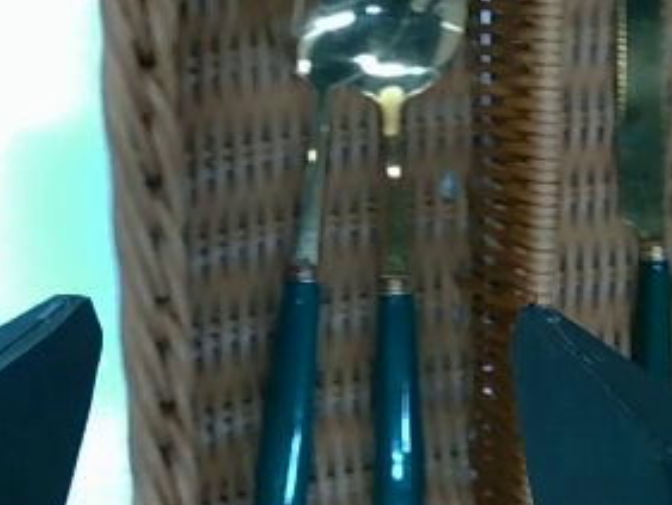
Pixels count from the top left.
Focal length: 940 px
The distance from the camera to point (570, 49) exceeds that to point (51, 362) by fifteen centimetres.
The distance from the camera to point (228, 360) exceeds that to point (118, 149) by seven centimetres.
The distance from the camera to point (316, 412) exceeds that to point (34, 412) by sixteen centimetres.
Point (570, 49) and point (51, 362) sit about twenty centimetres from each other.
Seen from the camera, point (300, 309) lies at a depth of twenty-seven centimetres.
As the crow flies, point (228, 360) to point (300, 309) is three centimetres.
